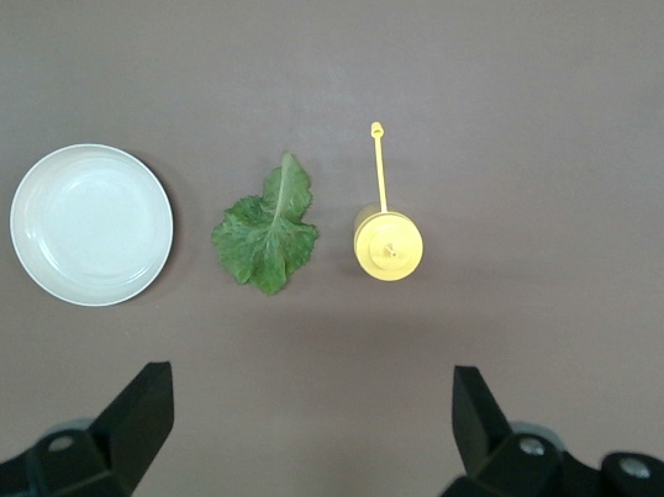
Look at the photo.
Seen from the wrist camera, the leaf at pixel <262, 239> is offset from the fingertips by 9.0 centimetres left.
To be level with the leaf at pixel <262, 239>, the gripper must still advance 41.8 centimetres.
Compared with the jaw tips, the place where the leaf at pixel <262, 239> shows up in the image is higher.
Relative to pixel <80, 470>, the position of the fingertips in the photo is higher.
